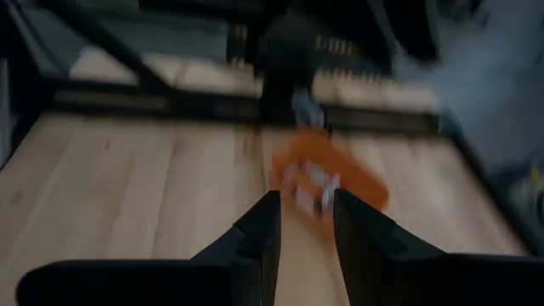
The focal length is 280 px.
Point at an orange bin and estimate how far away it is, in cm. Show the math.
Pixel: (312, 169)
Opposite edges: (300, 212), (349, 156)
Size in pixels = √((349 - 300)² + (212 - 156)²) = 74 px
Physical size ≈ 10.3 cm
Distance from the camera = focal length · physical size / size in pixels = 280 · 10.3 / 74 = 39.0 cm
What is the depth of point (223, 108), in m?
0.476
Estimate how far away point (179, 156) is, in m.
0.406
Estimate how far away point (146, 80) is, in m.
0.382
